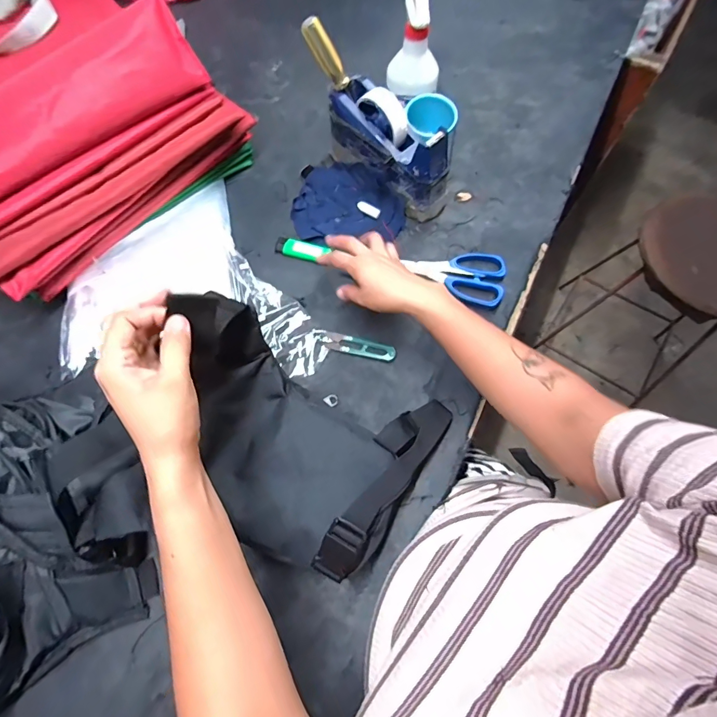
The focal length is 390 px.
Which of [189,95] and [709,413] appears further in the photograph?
[709,413]

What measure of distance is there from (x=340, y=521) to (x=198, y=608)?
125 millimetres

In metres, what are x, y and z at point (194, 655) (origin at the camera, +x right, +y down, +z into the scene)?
(-0.108, 0.196, 0.265)

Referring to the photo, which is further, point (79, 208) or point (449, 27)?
point (449, 27)

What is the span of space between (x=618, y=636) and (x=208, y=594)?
0.24 meters

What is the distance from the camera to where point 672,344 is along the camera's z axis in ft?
4.47

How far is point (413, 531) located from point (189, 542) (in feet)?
0.78

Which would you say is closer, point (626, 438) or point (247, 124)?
point (626, 438)

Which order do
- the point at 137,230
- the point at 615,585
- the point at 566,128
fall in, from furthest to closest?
the point at 566,128 → the point at 137,230 → the point at 615,585

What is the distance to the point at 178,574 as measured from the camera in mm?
273

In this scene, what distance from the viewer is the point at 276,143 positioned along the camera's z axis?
2.144 ft

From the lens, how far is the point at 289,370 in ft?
1.64

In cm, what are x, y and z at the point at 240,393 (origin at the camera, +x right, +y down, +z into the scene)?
(-12.7, 3.7, 42.2)

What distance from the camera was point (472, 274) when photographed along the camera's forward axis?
1.774 ft

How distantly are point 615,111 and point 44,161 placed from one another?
1.29 meters

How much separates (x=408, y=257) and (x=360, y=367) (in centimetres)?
18.3

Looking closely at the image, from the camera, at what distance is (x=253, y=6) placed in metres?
0.82

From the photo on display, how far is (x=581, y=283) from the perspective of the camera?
52.79 inches

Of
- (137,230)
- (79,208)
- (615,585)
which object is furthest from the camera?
(137,230)

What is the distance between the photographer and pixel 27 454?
1.380 ft

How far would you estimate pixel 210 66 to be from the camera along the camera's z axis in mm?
729

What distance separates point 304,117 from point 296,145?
0.07 meters

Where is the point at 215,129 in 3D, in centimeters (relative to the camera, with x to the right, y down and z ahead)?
(-20.3, -32.6, 54.7)
